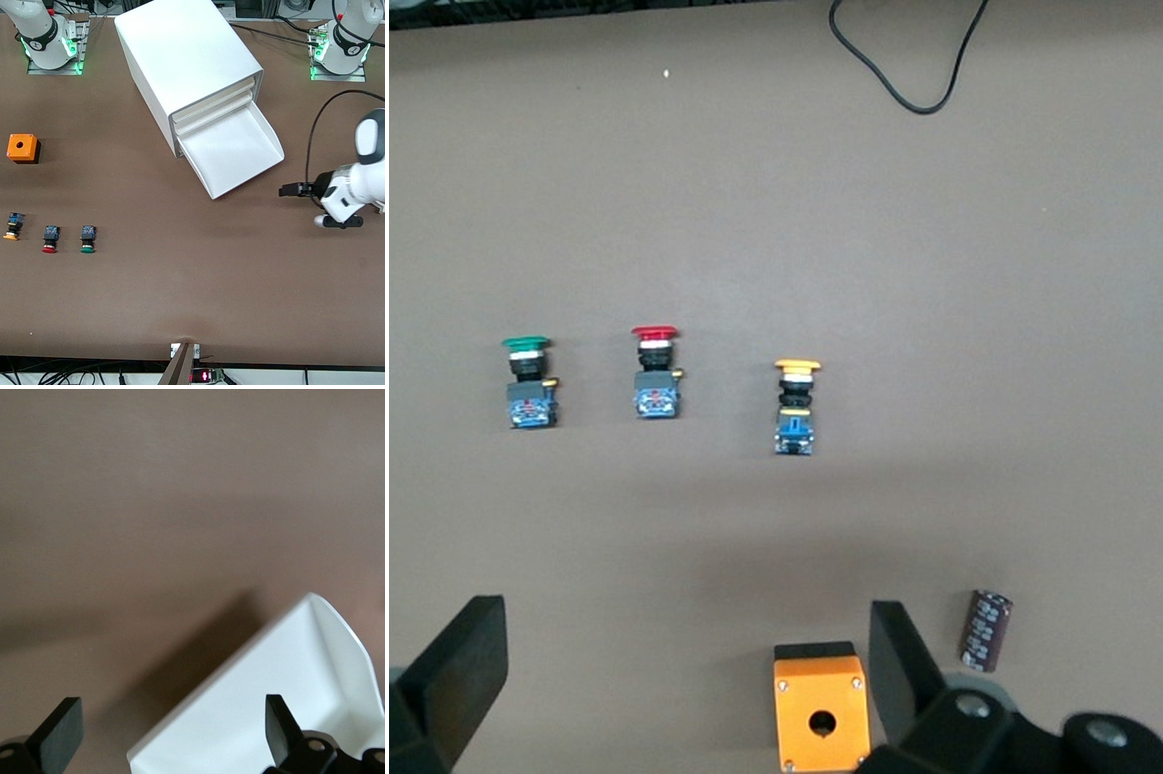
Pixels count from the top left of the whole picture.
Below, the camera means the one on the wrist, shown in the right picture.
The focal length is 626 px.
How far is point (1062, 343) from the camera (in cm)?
53.8
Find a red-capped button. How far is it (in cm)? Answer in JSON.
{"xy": [654, 376], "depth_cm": 52.8}
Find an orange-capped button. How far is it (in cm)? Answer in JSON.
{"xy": [793, 406], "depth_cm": 52.2}
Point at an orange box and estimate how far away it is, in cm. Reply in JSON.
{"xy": [821, 726], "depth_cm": 50.3}
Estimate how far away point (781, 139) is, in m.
0.55
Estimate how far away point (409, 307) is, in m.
0.57
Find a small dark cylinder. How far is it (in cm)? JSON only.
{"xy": [986, 628], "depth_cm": 52.4}
